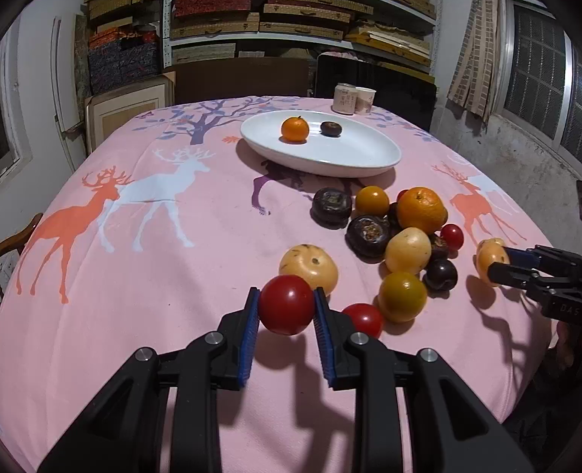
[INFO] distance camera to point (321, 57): 107.5 cm
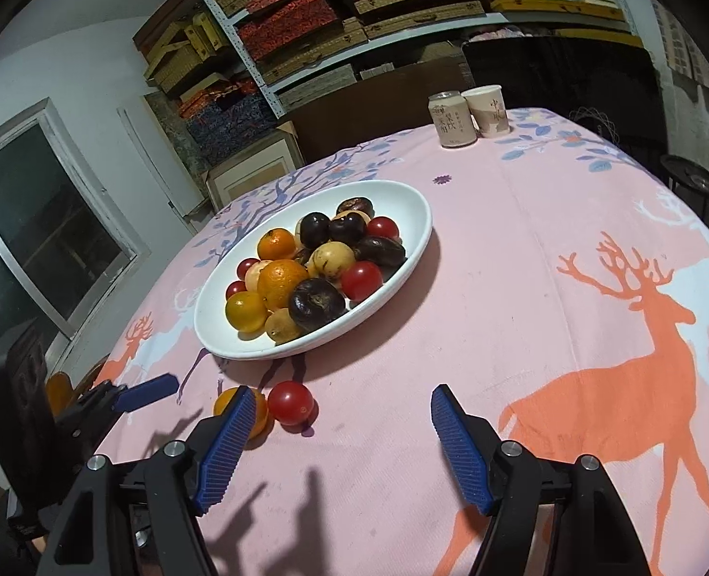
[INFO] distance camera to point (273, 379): 21.7 cm
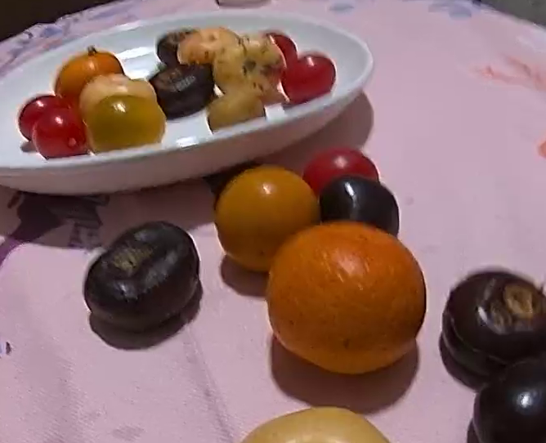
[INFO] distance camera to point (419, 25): 45.8 cm
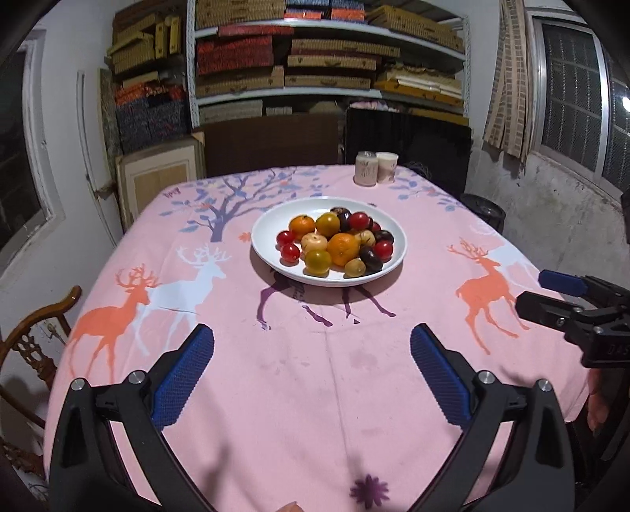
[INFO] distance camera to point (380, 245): 36.4 cm
